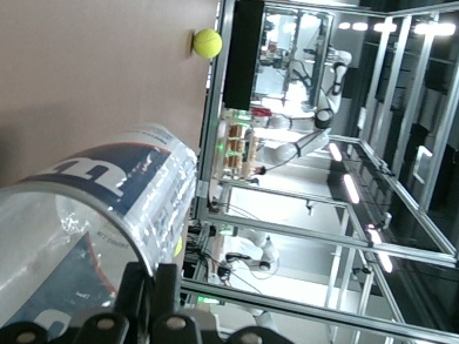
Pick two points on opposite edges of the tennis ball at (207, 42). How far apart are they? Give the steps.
Physical size: about 6.6 cm
Edge pixels: (207, 28), (207, 58)
Apparent size = 58 - 28 = 30 px
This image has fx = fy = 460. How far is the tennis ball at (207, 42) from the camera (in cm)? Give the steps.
Depth = focal length * physical size / apparent size = 460 * 6.6 / 30 = 101.2 cm
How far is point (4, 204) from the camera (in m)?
0.17
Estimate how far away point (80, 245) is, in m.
0.21
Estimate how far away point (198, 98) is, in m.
1.32
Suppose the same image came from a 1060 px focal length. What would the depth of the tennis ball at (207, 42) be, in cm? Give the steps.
Depth = focal length * physical size / apparent size = 1060 * 6.6 / 30 = 233.2 cm
